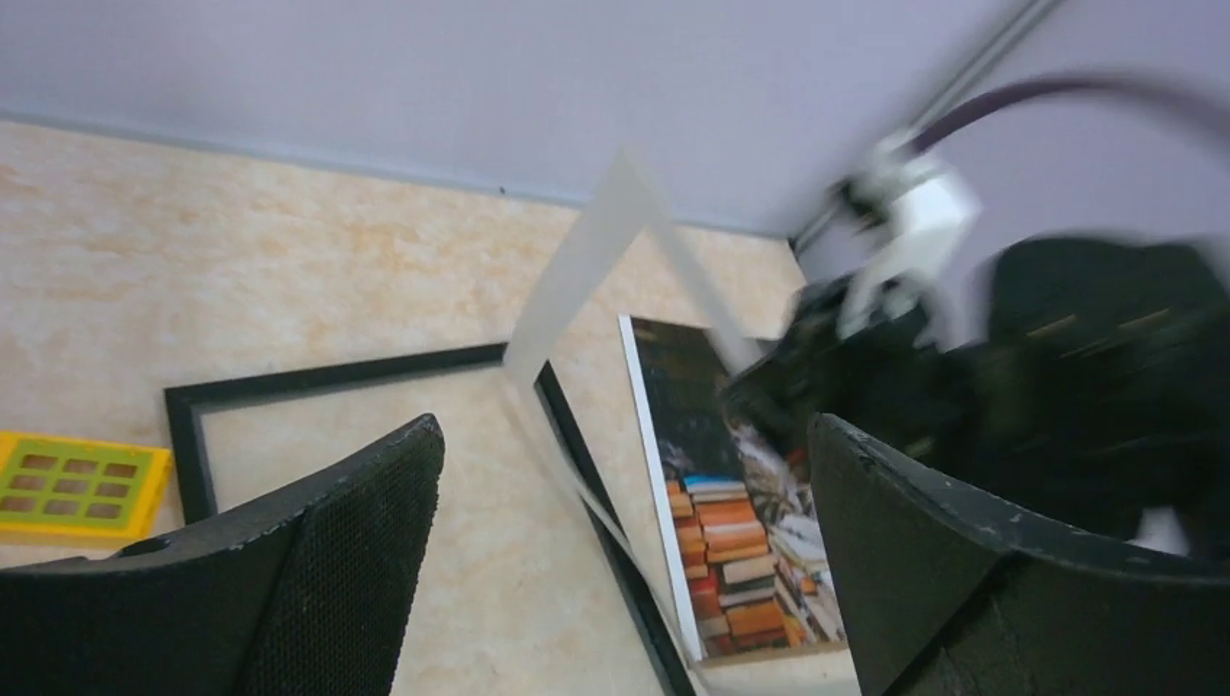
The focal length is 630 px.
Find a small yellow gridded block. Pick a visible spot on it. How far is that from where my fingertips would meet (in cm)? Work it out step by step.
Where the fingertips would meet: pixel (625, 429), depth ≈ 14.9 cm
Small yellow gridded block: pixel (83, 486), depth ≈ 40.8 cm
Forward = object depth − fingertip depth = 40.8 − 14.9 = 25.9 cm
Right of the fingertips ≈ -35.7 cm
Down from the fingertips ≈ 7.2 cm
Distance = √(forward² + right² + down²) = √(25.9² + (-35.7)² + 7.2²) = 44.7 cm
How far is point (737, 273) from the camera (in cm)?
95.0
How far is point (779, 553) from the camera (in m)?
0.69
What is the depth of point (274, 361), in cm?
54.6
